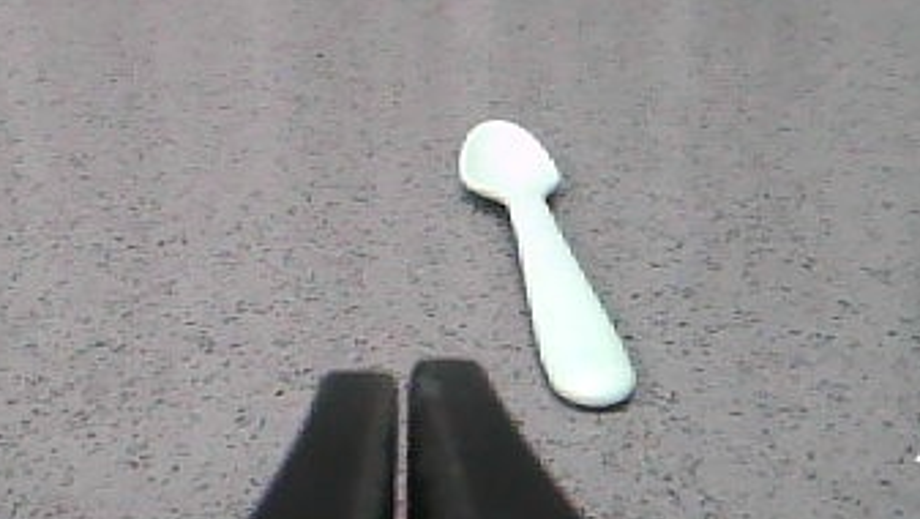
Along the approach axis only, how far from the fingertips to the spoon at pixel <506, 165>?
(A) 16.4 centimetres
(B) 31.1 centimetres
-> (B)
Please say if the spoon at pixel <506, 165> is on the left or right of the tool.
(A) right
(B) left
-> (A)
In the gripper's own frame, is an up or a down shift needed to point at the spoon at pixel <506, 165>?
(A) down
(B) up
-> (A)
